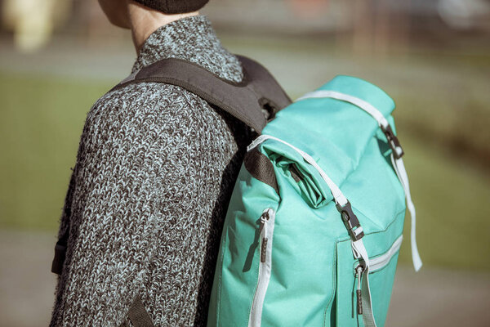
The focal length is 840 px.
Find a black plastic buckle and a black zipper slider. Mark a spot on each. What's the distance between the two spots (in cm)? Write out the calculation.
Black plastic buckle: at (350, 221), depth ≈ 125.6 cm
Black zipper slider: at (265, 234), depth ≈ 119.9 cm
Gap in the image plane ≈ 13.1 cm
Depth gap = 125.6 − 119.9 = 5.7 cm
Total distance = √(gap in the image plane² + depth gap²) = √(13.1² + 5.7²) = 14.3 cm
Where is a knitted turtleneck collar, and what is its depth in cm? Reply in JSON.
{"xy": [190, 47], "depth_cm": 135.1}
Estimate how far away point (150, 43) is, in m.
1.358
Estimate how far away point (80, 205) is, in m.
1.218
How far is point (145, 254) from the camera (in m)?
1.219
